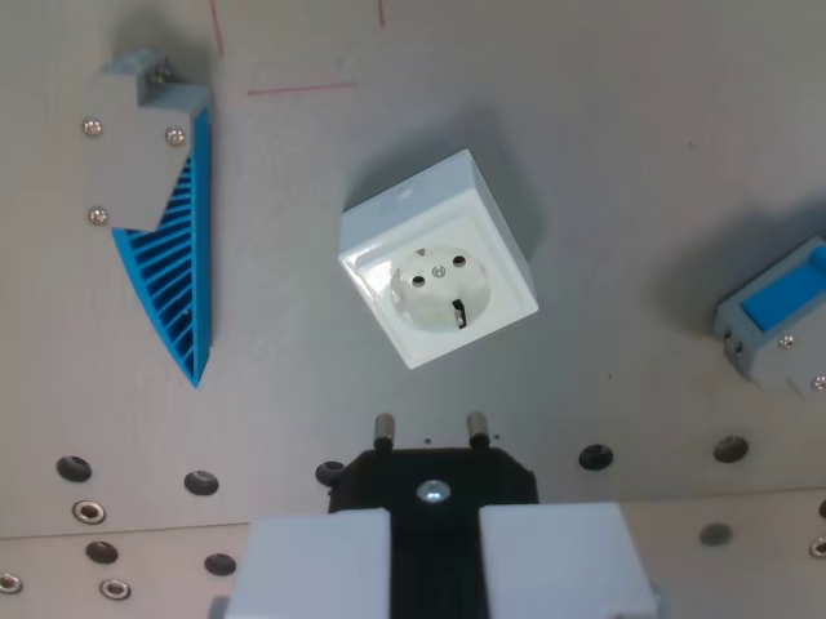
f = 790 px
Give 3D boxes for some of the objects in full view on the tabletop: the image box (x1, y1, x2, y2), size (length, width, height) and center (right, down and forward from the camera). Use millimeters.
- white power socket: [338, 151, 538, 368]; [62, 62, 50]; [11, -23, 329] mm

